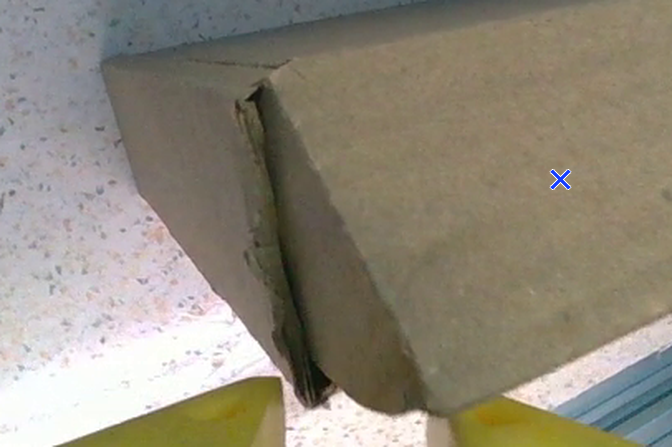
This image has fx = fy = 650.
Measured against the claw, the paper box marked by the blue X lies right.
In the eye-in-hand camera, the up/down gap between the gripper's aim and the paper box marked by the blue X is 34mm up.
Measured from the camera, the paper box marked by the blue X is 85mm away.
